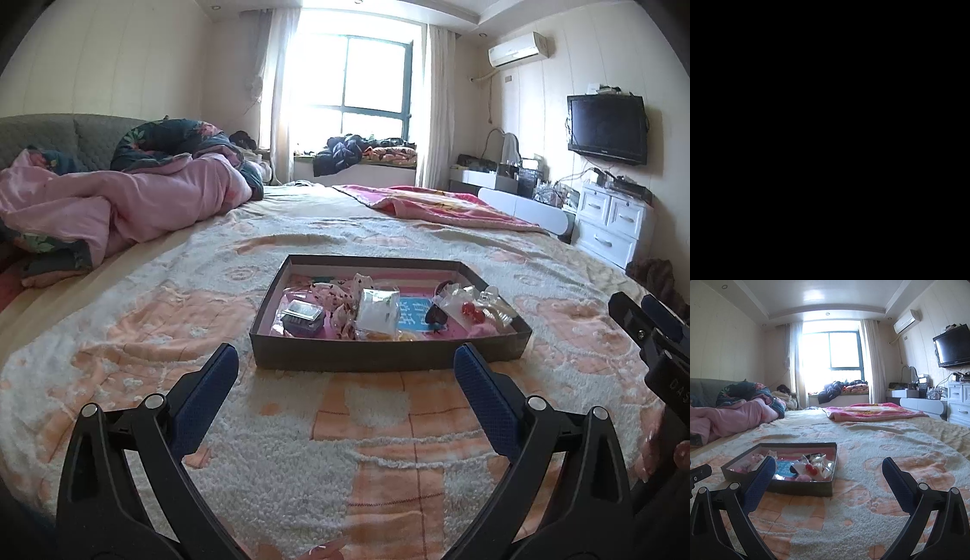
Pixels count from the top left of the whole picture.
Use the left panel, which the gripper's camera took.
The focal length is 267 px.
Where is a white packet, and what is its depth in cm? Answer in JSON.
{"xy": [379, 310], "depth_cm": 27.6}
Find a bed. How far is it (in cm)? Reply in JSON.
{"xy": [130, 345], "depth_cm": 21.8}
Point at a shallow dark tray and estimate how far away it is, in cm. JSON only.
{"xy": [391, 360], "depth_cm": 23.4}
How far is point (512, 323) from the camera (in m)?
0.277
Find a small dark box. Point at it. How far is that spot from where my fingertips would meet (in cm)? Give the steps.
Where the fingertips would meet: pixel (343, 343), depth ≈ 13.1 cm
Small dark box: pixel (302, 321), depth ≈ 28.4 cm
Forward = object depth - fingertip depth = 28.4 - 13.1 = 15.3 cm
Right of the fingertips ≈ -4.5 cm
Down from the fingertips ≈ 1.6 cm
Straight-line distance = √(forward² + right² + down²) = √(15.3² + (-4.5)² + 1.6²) = 16.0 cm
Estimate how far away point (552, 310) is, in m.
0.351
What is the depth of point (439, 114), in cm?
245.1
